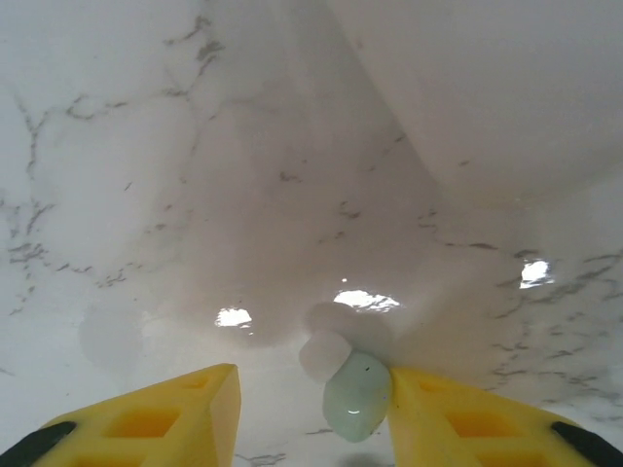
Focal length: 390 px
Checking: how far is the spot at pixel <94, 234> from my camera right now? Roughly is fine.
97 mm.
In the actual world, the spot at pixel <292, 366> is how far from the spot at pixel <96, 267>? Roughly is fine.
58 mm.
So how far away from us is the spot at pixel <361, 161> in this picture? Roughly is fine.
73 mm.
200 mm: is the spot at pixel <96, 267> farther than that from the camera?
No.
The spot at pixel <193, 199> — depth? Roughly is fine.
86 mm.
the depth at the spot at pixel <373, 141>? Roughly is fine.
71 mm.
How far off is the spot at pixel <292, 366> from whoever took this picture? Roughly is fine.
100 mm.
How far is the spot at pixel <271, 44> from where the picture was taken? Roughly is fine.
68 mm.
